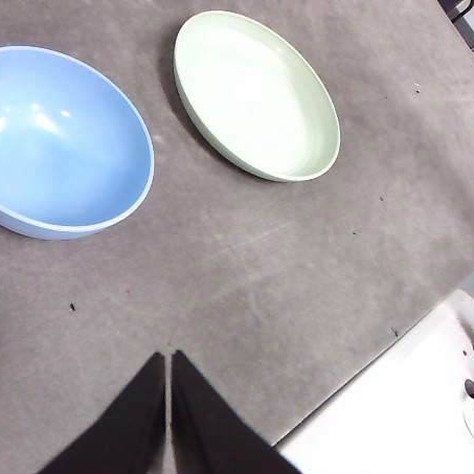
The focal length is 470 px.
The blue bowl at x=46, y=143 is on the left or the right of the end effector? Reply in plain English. To grasp the blue bowl, the jaws have to slide left.
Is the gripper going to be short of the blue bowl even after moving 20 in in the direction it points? Nope
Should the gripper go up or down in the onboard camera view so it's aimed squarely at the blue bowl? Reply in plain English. To point straight at the blue bowl, the robot's hand shifts in its camera picture up.
